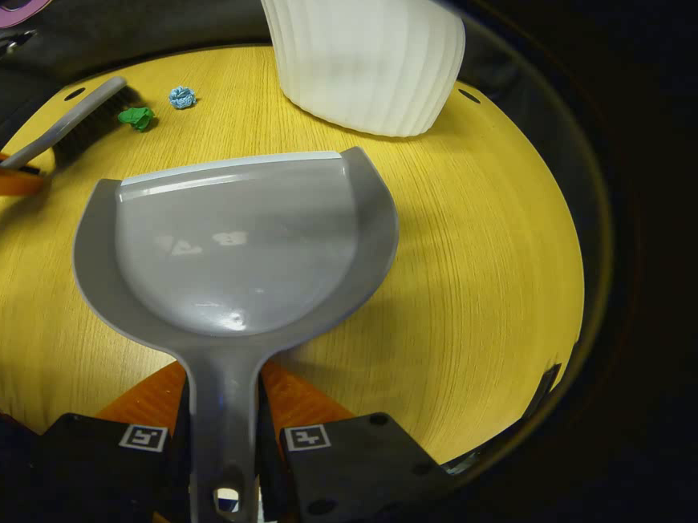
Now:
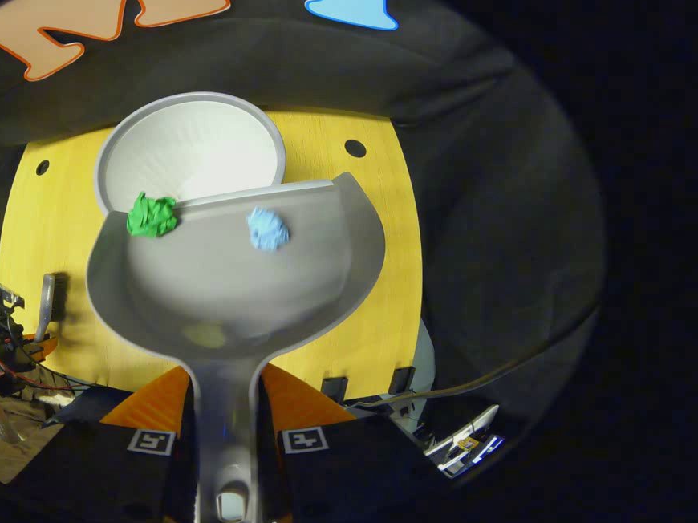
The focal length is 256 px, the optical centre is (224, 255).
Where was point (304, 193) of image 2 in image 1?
moved
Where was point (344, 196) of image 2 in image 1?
moved
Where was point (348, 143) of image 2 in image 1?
hidden
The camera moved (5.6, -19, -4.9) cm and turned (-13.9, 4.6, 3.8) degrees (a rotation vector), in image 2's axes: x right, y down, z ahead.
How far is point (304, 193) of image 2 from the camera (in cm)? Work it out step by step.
Match in image 1: it moved, so can't triangulate
Estimated depth ≈ 18.5 cm
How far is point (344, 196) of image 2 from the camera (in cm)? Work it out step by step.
Match in image 1: it moved, so can't triangulate
Estimated depth ≈ 17.4 cm
